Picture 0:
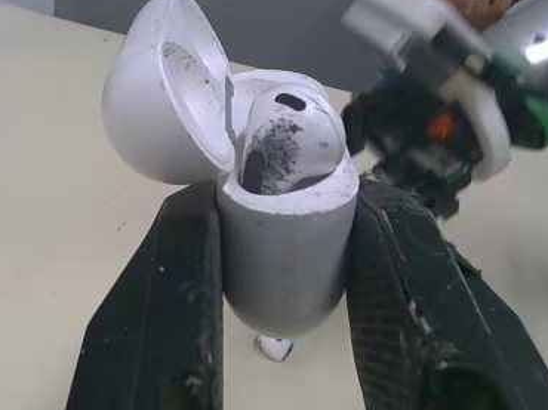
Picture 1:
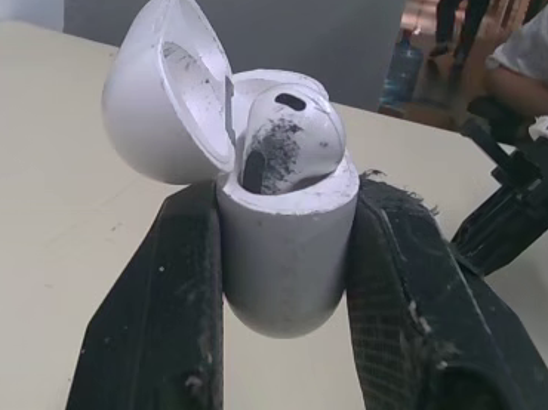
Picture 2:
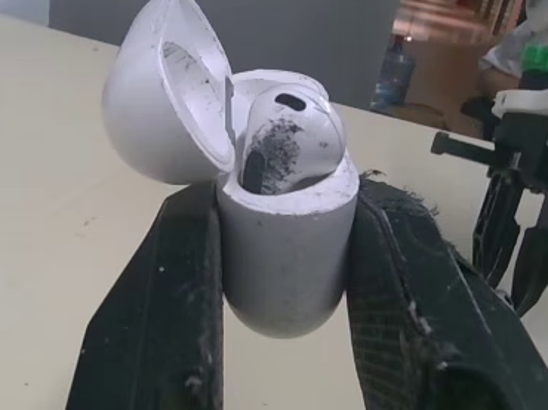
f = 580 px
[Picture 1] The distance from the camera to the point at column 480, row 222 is 0.355 meters.
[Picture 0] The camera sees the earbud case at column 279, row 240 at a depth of 0.078 meters.
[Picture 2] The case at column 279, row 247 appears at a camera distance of 0.080 meters.
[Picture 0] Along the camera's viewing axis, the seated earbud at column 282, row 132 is 0.083 meters out.
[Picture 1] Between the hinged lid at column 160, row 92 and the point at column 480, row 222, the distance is 0.311 meters.
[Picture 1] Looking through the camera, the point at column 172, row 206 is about 0.078 meters away.
